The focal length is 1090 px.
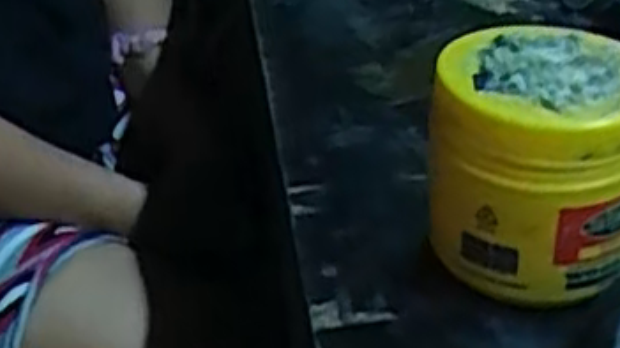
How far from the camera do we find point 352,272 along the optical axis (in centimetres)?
48.7

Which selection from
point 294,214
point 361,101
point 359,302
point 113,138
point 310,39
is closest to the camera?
point 359,302

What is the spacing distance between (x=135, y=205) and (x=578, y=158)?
0.408m

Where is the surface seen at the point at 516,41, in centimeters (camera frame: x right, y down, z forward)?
(8.5, -5.4, 44.4)

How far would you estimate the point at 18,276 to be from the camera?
681mm

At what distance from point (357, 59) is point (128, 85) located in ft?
1.058

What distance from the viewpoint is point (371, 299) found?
47.0 centimetres

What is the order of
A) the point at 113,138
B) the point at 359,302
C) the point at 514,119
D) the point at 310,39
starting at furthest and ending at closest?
the point at 113,138 > the point at 310,39 > the point at 359,302 > the point at 514,119

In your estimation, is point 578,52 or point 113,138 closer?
point 578,52

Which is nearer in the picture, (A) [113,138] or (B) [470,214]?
(B) [470,214]

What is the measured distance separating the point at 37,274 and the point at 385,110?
0.249 metres

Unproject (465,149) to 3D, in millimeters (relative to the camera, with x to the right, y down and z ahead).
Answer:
(60, -10, 420)

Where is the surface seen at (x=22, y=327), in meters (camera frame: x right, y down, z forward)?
(-0.172, 0.092, 0.658)

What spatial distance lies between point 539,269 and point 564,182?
4.2 cm

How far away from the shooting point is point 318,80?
602 millimetres

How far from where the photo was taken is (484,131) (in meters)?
0.412

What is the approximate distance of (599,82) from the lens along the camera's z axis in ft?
1.373

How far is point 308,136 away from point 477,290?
14.6cm

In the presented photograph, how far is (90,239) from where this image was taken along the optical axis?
727 millimetres

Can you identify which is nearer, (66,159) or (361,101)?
(361,101)

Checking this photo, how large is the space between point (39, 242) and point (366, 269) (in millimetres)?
304

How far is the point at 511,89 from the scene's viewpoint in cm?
41.6

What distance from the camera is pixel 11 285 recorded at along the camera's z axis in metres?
0.676
